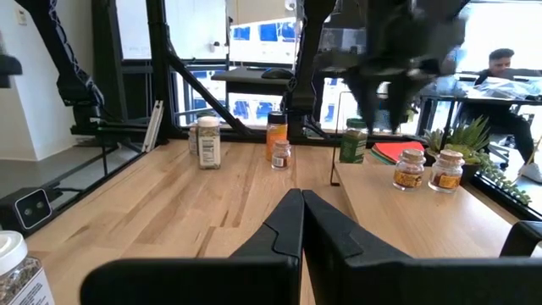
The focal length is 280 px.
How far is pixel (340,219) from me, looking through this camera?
The camera is 78 millimeters from pixel (340,219).
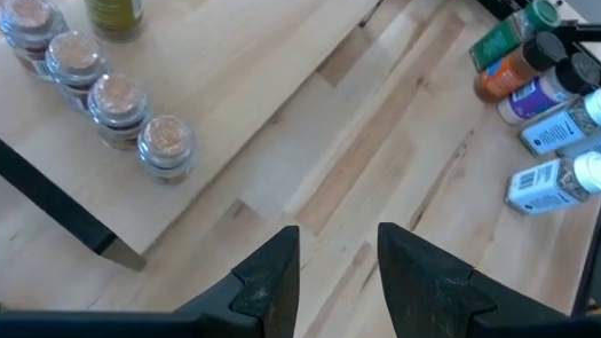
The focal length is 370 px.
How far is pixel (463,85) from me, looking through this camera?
The camera is 524 millimeters from pixel (463,85).
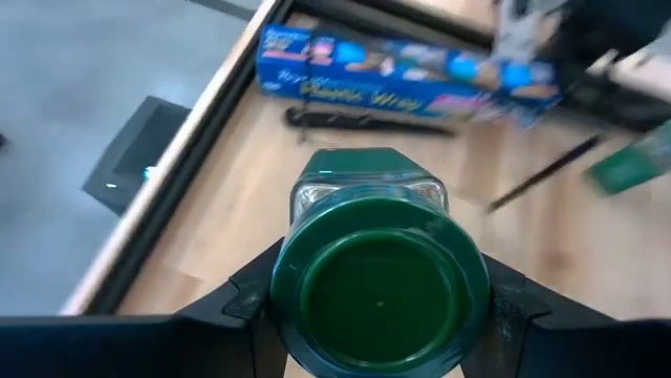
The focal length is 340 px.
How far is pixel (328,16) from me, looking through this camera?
The camera is 461 millimeters from pixel (328,16).
